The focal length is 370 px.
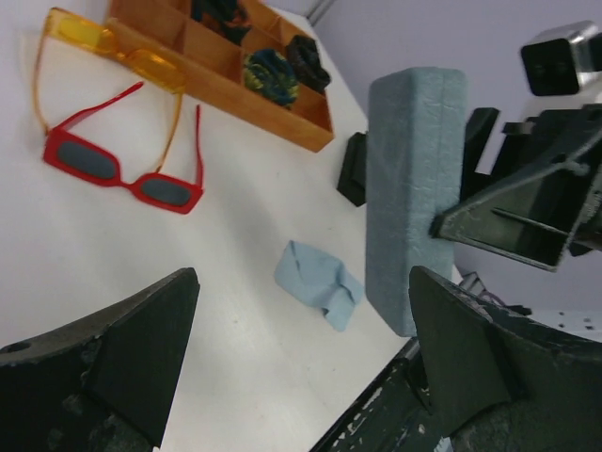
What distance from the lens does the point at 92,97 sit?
0.392 metres

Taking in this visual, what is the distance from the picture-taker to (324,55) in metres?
0.843

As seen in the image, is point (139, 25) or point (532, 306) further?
point (532, 306)

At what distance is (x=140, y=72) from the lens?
1.444ft

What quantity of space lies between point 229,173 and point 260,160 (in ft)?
0.213

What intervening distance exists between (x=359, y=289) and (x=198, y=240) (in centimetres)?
24.9

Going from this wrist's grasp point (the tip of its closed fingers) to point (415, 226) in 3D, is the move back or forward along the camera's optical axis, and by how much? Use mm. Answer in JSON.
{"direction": "forward", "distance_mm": 56}

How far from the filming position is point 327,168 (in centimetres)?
63.0

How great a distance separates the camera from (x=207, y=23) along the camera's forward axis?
0.516m

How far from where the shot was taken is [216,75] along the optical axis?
46.7 centimetres

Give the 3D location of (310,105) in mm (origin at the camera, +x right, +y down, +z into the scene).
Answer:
(8, -208, 637)

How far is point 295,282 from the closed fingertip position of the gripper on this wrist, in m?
0.320

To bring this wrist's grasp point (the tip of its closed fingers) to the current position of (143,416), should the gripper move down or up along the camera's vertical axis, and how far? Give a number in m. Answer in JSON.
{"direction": "down", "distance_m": 0.032}

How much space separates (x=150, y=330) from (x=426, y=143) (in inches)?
6.25

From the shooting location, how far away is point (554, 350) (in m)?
0.065

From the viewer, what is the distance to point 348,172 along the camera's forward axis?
0.618 meters

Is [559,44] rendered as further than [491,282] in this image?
No

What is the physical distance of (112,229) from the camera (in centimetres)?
34.4

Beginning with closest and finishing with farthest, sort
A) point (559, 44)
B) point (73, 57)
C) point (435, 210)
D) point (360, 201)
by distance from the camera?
point (435, 210)
point (559, 44)
point (73, 57)
point (360, 201)

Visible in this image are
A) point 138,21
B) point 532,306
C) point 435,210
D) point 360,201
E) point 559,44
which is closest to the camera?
point 435,210

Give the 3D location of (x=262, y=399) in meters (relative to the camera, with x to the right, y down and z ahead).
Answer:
(-0.043, 0.174, 0.365)

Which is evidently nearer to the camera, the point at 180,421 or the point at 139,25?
the point at 180,421

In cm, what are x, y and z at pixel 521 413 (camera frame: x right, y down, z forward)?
(4.2, 3.7, 7.1)

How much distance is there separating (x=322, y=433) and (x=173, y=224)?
27.5 centimetres

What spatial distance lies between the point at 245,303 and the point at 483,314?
13.24 inches

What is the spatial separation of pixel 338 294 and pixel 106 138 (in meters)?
0.333

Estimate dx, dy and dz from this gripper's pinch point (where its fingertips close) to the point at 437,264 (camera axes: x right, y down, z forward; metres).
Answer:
(0.079, 0.003, 0.065)
